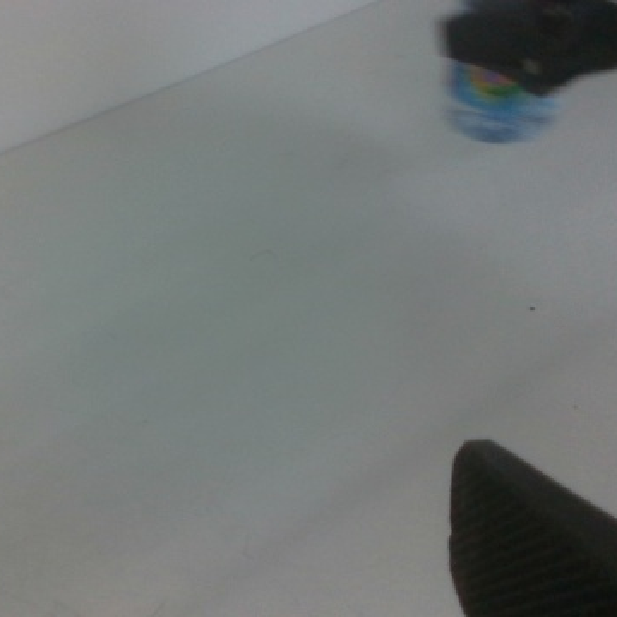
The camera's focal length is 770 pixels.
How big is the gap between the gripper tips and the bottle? Measured at the fingertips, my distance to the bottle is 38.6 cm.
